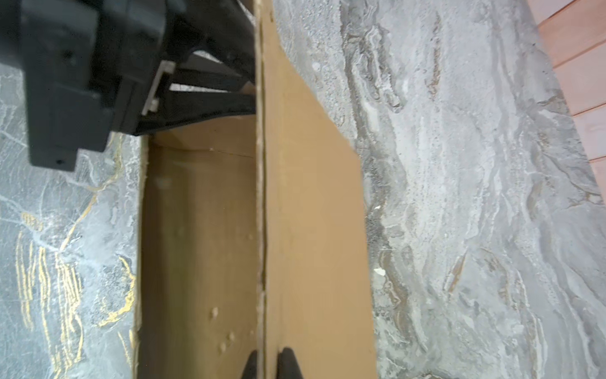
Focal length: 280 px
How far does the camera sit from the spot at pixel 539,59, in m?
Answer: I'd estimate 0.461 meters.
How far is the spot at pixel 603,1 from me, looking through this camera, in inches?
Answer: Roughly 16.7 inches from the viewpoint.
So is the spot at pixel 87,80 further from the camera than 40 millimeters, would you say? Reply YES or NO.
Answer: YES
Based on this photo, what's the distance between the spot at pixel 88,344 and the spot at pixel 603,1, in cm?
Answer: The distance is about 68.1 centimeters.
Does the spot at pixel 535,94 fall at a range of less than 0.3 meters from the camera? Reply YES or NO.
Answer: NO
